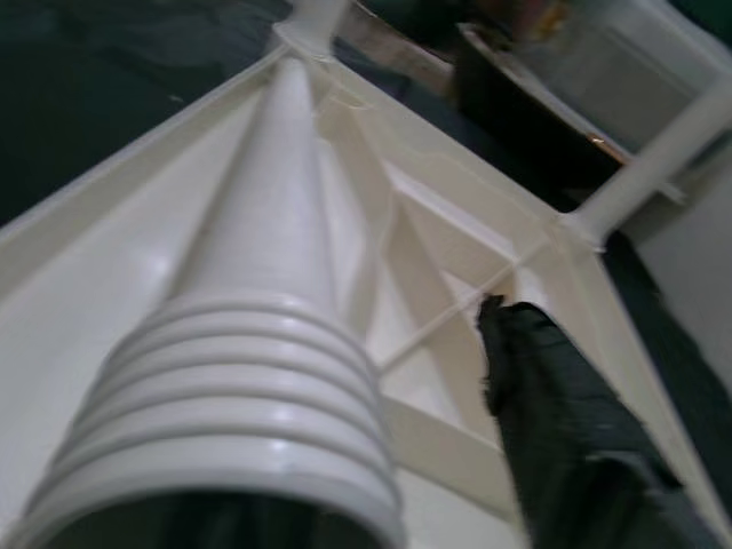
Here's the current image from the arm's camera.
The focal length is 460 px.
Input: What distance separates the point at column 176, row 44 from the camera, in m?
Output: 0.353m.
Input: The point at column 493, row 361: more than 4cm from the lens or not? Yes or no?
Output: Yes.
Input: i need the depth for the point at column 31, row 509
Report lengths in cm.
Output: 5.8cm.
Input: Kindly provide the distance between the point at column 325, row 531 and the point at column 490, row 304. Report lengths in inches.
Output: 2.4in.
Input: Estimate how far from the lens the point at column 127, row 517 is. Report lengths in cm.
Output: 6.0cm.
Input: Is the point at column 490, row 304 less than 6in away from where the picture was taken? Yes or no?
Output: Yes.
